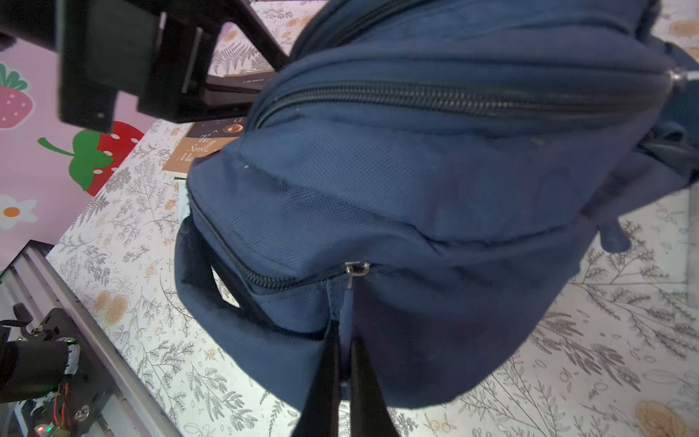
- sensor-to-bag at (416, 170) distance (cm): 8
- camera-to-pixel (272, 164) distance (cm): 9
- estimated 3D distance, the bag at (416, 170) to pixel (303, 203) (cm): 4
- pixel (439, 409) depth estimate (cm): 22
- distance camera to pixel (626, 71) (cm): 8
